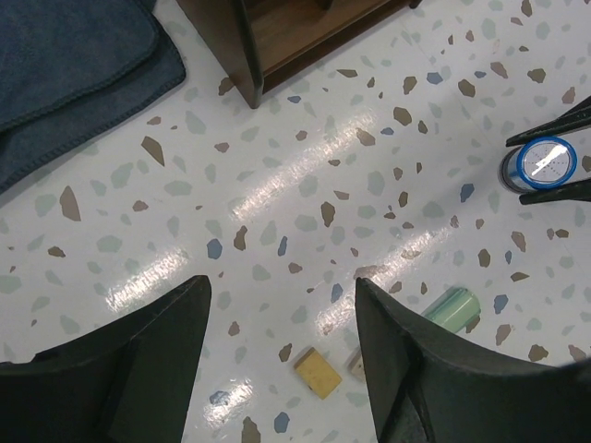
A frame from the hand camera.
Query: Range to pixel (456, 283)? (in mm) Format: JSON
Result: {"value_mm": 312}
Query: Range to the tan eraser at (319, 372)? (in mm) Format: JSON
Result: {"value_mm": 275}
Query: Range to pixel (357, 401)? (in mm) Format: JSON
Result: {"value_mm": 290}
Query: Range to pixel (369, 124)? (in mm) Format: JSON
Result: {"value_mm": 312}
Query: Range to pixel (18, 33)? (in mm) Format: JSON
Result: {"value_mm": 259}
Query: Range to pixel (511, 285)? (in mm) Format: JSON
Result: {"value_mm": 320}
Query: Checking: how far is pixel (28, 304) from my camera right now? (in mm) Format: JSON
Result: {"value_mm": 258}
